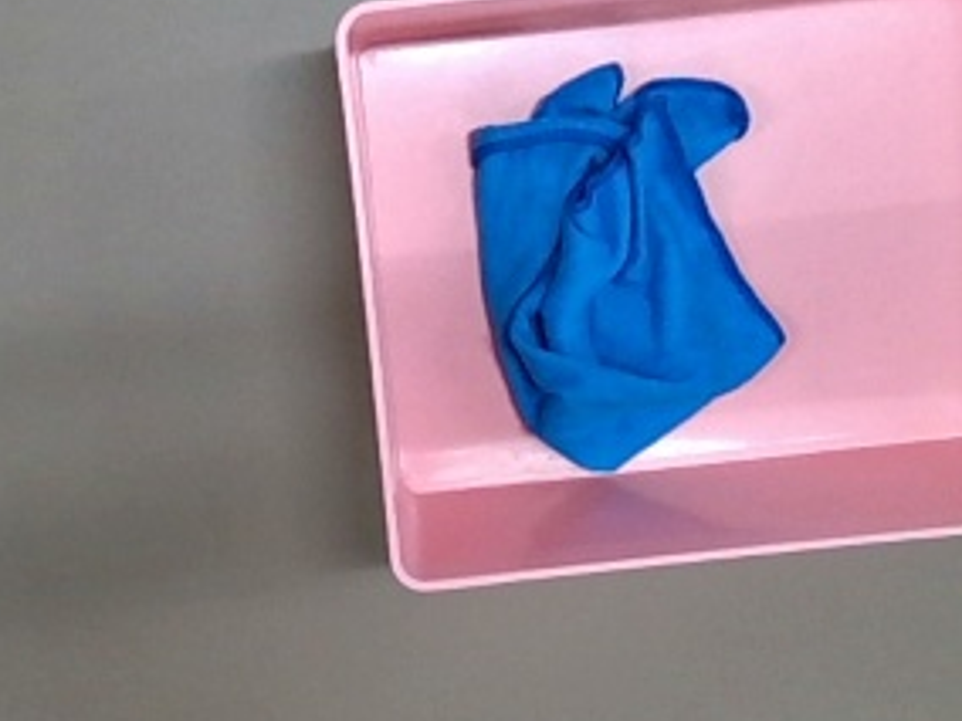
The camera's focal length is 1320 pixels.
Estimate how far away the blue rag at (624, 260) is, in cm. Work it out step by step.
Physical size ≈ 17.4 cm
Endpoints: (593, 67), (654, 438)
Size in pixels = √((654 - 593)² + (438 - 67)²) = 376 px
Distance = focal length · physical size / size in pixels = 1320 · 17.4 / 376 = 61.1 cm
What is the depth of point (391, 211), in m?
0.619
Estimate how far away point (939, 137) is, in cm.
60.7
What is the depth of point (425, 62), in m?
0.607
